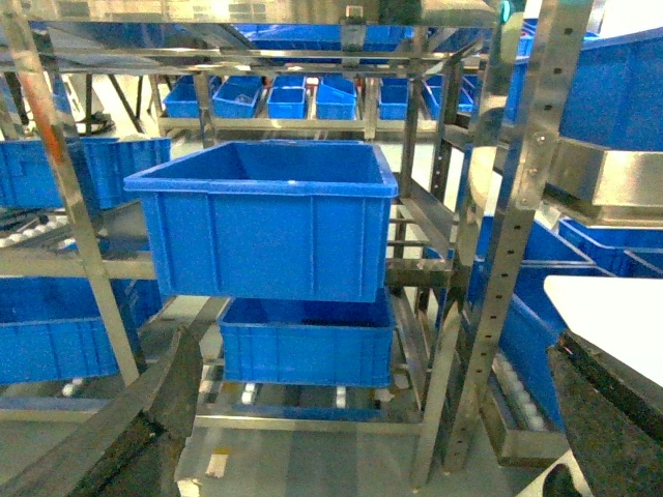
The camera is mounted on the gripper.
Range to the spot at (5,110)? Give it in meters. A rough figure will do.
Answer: About 1.28 meters.
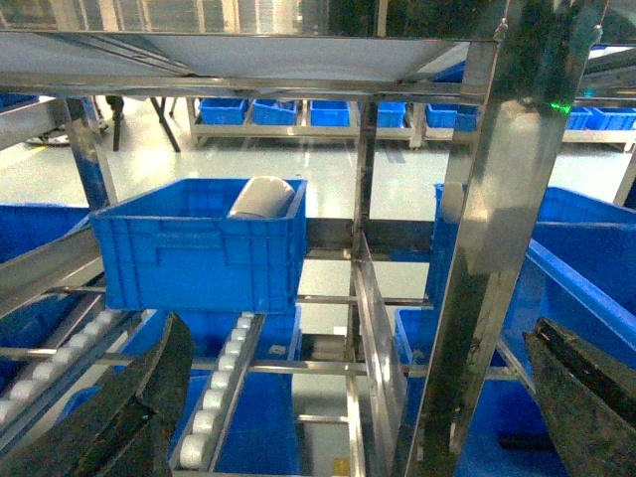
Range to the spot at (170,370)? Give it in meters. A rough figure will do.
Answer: About 0.09 meters.
